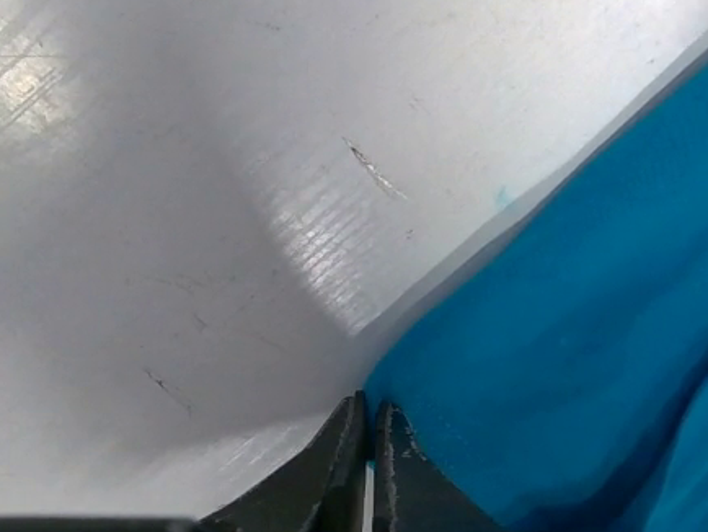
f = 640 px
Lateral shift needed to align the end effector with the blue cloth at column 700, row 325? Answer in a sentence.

The left/right gap between the gripper fingers and the blue cloth measures 9.2 cm right.

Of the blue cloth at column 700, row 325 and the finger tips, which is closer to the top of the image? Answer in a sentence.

The blue cloth at column 700, row 325 is nearer the top of the image than the finger tips.

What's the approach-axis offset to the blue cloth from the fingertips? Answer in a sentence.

For the fingertips to be even with the blue cloth, the arm must advance 3.8 cm.

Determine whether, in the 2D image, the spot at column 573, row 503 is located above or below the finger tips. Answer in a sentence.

The spot at column 573, row 503 appears below the finger tips in the 2D image.

